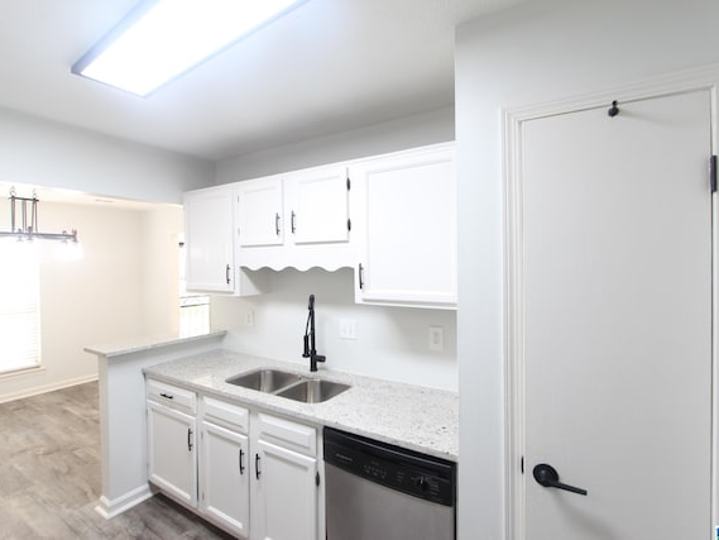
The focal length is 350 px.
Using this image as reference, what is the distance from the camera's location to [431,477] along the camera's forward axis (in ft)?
4.59

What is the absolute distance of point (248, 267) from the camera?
247cm

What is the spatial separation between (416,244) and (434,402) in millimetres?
852

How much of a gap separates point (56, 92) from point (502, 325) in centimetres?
237

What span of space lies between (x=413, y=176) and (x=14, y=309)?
5.51 m

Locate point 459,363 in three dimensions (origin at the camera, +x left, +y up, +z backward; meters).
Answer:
(-0.37, -0.35, -1.35)

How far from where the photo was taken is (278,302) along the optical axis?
2.72 m

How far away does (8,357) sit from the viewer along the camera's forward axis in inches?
173

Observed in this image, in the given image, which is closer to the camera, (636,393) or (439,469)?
(636,393)

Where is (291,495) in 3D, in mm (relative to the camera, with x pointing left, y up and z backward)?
(352, -1151, -1800)

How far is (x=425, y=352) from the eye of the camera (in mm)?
2115

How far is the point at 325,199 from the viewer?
204 cm

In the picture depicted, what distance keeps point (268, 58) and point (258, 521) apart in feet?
7.63

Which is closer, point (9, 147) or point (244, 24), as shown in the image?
point (244, 24)

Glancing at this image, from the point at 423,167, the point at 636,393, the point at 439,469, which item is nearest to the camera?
the point at 636,393

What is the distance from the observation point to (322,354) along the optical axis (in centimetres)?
249

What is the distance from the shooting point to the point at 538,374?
1.21m

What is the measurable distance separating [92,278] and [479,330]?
19.0ft

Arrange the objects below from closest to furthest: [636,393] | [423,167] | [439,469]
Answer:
1. [636,393]
2. [439,469]
3. [423,167]

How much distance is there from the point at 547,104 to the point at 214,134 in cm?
209

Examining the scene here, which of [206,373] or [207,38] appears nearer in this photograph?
[207,38]

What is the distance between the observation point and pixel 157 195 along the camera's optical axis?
8.70 feet

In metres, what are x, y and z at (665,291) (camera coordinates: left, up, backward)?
(-0.88, -0.06, -1.05)
